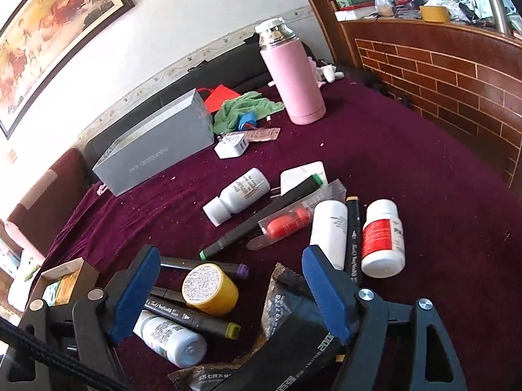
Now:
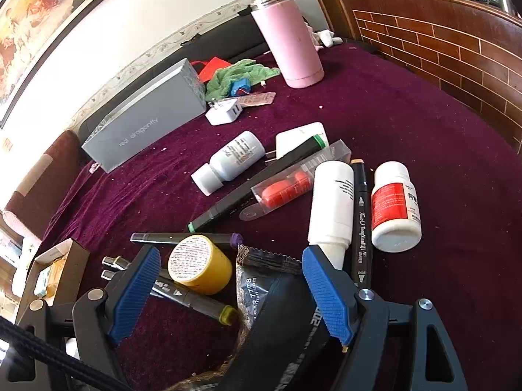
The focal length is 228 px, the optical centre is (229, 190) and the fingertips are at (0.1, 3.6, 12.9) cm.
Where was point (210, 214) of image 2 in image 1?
[220, 243]
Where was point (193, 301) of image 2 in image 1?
[201, 322]
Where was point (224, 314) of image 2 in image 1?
[229, 330]
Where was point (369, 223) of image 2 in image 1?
[360, 253]
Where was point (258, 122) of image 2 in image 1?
[263, 158]
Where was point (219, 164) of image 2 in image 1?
[228, 198]
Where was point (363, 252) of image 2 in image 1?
[354, 278]
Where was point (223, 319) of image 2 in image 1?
[228, 334]
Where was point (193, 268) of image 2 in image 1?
[205, 292]
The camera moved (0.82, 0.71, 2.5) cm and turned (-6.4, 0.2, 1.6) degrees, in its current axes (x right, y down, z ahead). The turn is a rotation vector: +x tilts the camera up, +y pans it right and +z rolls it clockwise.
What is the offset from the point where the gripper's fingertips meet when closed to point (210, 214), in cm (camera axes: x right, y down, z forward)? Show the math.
Match in image 1: (220, 243)
Lens distortion: small
Corrected for the turn = (220, 243) rotated by (6.4, -0.2, -1.6) degrees = (220, 217)
Parallax in x = 220 - 210 = 10 px
Pixels from centre = 220 - 229 = -9 px
Depth = (focal length × move right - pixels from centre × move ahead) / parallax = (228 × 0.82 - (-9) × 2.5) / 10 = (186.96 - (-22.5)) / 10 = 209.46 / 10 = 20.9 cm
Right of the camera = (x - centre x) × depth / focal length = (210 - 229) × 20.9 / 228 = -1.7 cm
Down from the camera = (y - centre y) × depth / focal length = (214 - 190) × 20.9 / 228 = 2.2 cm
From the fingertips = (right, down, depth) - fingertips = (-1.7, 2.2, 20.9) - (0.1, 3.6, 12.9) = (-1.8, -1.4, 8.0) cm
Between the fingers? no
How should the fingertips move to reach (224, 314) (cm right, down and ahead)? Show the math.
Match in image 1: (229, 330)
Lens distortion: too large to triangulate
Depth ≈ 12.6 cm
Right of the camera ≈ -0.3 cm
Down from the camera ≈ 7.7 cm
From the fingertips = (right, down, depth) - fingertips = (-0.3, 7.7, 12.6) - (0.1, 3.6, 12.9) = (-0.4, 4.1, -0.3) cm
Between the fingers? no
